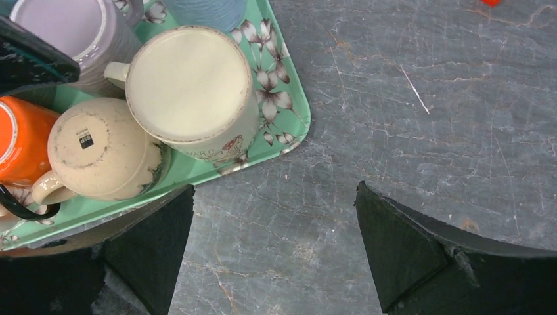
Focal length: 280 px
Would the handle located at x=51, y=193 appear on the right or left if this photo were shown mirrored?
=> Right.
From the viewpoint of someone looking out from the camera, is the handle on their right or left?
=> Left.
